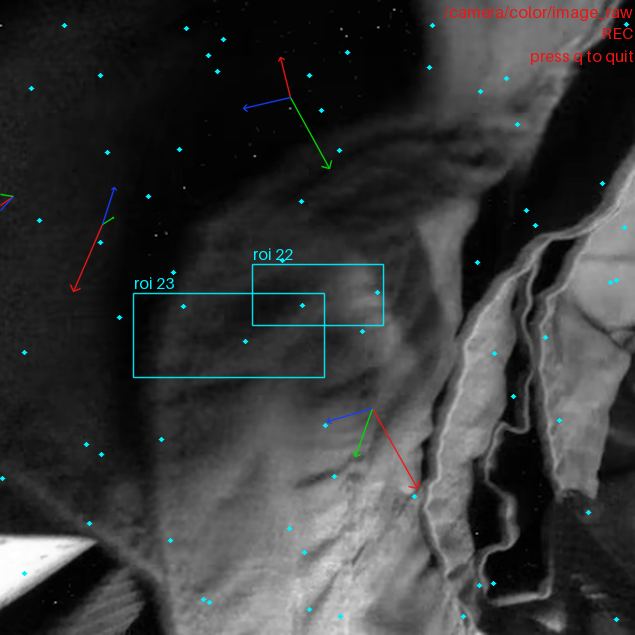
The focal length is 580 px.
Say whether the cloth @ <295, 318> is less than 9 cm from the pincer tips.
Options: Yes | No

Yes

